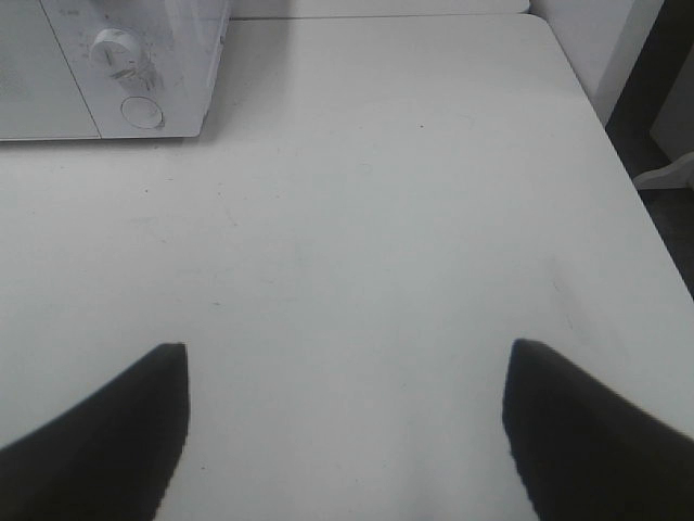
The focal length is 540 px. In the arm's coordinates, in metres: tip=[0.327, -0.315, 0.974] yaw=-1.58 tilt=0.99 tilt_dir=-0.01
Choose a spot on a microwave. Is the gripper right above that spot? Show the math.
Microwave: pixel (120, 65)
Spot straight below the gripper: below the image
Gap right in the image ≈ -0.175 m
Gap up in the image ≈ 0.325 m
Image right, in the arm's axes = (cos(yaw), sin(yaw)) = (cos(-1.58), sin(-1.58)) = (-0.009, -1.000)
Image up, in the arm's axes = (-sin(yaw), cos(yaw)) = (1.000, -0.009)
Move = gap right × image right + gap up × image up = -0.175 × (-0.009, -1.000) + 0.325 × (1.000, -0.009) = (0.327, 0.172) m
Goal = tip + move = (0.327, -0.315) + (0.327, 0.172) = (0.654, -0.143) m
Length of the move = √(0.327² + 0.172²) = 0.369 m
Lined up (within 0.02 m)? 0.369 ≥ 0.02, so no
